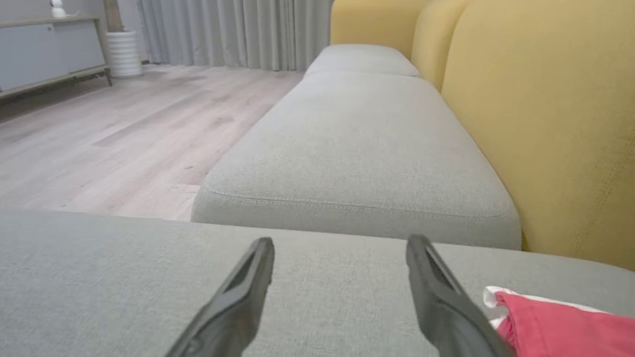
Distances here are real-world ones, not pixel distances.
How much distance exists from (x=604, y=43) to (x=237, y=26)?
11.711ft

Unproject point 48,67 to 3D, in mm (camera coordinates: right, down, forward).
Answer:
(-1711, -704, 2236)

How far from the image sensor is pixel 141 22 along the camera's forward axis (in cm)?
362.9

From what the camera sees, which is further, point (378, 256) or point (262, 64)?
point (262, 64)

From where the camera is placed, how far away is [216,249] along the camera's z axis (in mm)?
349

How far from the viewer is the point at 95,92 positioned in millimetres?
2619

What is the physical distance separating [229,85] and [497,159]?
2567mm

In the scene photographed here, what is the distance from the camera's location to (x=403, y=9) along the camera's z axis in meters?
2.458

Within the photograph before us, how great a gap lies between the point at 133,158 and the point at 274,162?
3.866 feet

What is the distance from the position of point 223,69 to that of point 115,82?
101.1 cm

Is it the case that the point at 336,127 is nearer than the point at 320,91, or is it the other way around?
the point at 336,127

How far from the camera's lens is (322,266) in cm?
31.7

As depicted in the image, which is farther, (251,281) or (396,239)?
(396,239)

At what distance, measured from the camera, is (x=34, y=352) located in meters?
0.224

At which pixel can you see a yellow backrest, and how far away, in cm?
[603, 119], 41.9 cm

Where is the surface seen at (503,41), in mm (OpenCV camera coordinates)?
(446, -329, 808)

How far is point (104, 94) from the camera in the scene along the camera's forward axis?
2.588 m

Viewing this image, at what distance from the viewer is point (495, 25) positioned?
88.6cm
